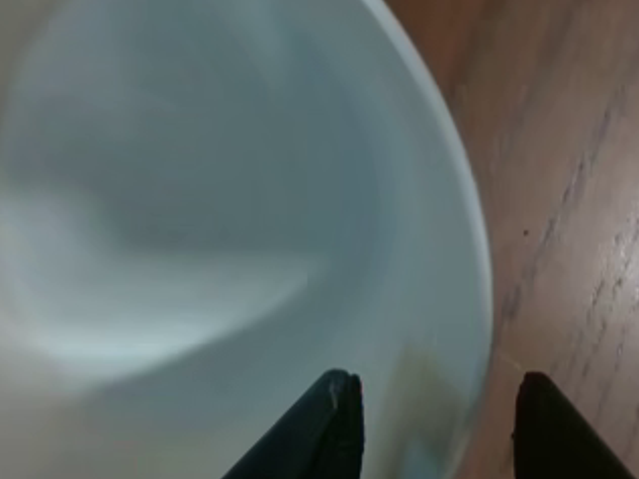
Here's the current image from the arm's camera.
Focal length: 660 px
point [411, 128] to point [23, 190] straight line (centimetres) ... 7.0
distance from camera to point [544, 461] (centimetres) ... 7.7
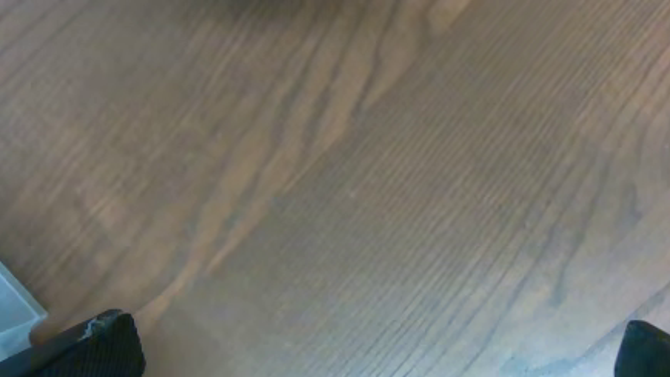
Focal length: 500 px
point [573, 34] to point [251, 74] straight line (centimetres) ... 21.8
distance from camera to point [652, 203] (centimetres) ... 30.8
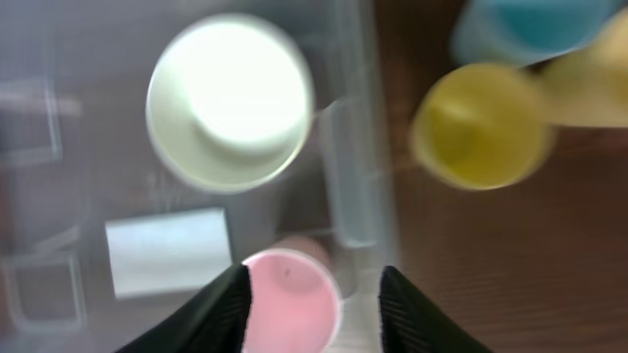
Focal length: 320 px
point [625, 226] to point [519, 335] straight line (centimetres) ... 12.7
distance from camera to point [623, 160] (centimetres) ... 26.4
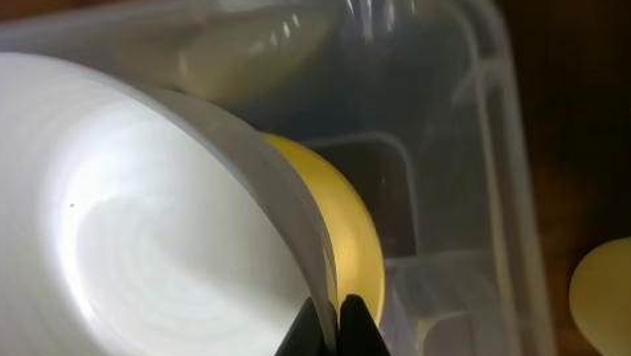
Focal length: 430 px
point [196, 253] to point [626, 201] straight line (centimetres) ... 21.0
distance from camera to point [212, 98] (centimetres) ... 25.4
